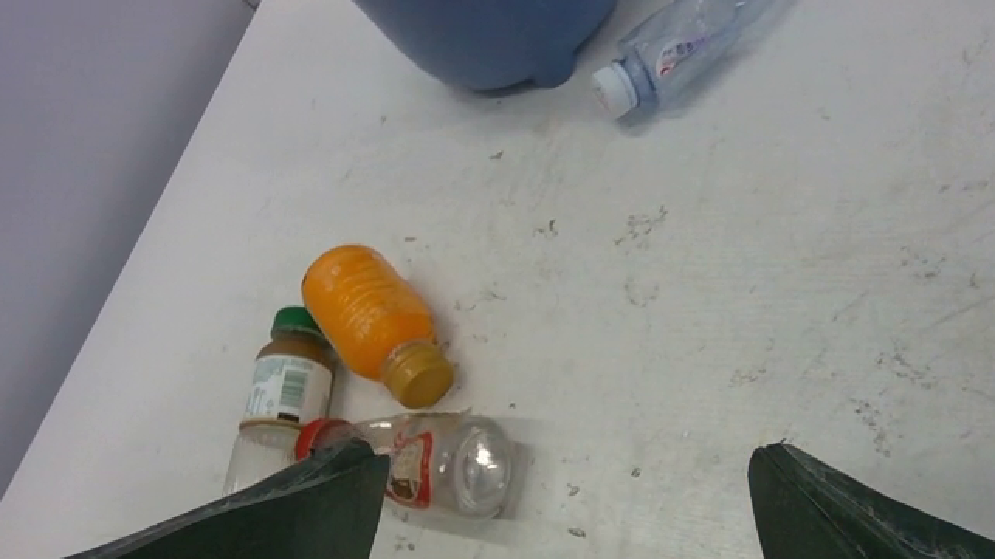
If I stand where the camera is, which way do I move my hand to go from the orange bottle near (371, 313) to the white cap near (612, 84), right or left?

Right

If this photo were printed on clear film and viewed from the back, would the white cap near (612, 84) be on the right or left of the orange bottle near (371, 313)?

Left

